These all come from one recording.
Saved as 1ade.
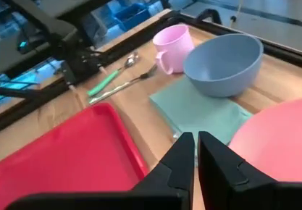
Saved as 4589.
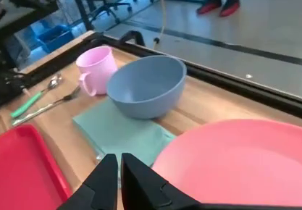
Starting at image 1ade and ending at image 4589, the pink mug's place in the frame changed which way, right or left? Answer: left
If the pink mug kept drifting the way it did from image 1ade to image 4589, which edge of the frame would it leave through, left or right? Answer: left
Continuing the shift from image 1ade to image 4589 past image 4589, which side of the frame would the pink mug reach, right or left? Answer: left
